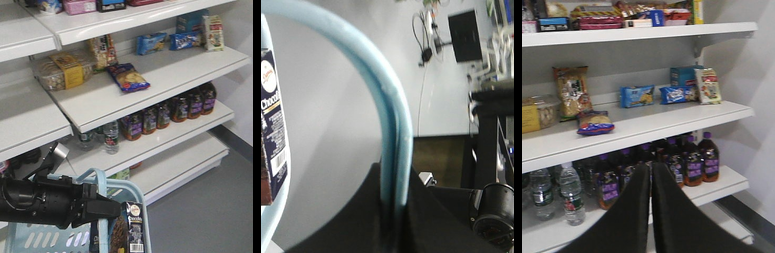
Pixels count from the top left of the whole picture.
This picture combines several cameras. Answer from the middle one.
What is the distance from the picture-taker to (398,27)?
2103mm

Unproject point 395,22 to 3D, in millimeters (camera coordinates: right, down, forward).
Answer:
(65, -835, 2068)

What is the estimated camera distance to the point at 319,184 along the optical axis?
1.49m

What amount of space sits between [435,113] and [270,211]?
242.7 centimetres

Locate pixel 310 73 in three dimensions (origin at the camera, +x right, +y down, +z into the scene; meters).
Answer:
(-0.388, -0.266, 1.316)

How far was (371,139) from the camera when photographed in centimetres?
168.2

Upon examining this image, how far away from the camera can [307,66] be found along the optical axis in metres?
1.30

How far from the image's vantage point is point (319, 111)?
134.7 cm

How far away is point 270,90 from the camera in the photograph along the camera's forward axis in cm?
23.1

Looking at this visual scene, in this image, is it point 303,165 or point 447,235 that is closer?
point 447,235

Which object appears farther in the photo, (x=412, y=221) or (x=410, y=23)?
(x=410, y=23)

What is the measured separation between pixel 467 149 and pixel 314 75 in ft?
3.50

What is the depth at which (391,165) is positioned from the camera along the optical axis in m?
0.10

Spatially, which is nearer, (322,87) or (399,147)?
(399,147)

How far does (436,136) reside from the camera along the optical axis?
1.98m

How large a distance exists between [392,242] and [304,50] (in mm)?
1344

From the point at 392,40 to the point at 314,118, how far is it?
3.340ft

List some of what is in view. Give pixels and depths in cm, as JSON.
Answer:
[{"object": "handle", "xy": [389, 121], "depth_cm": 9.1}]
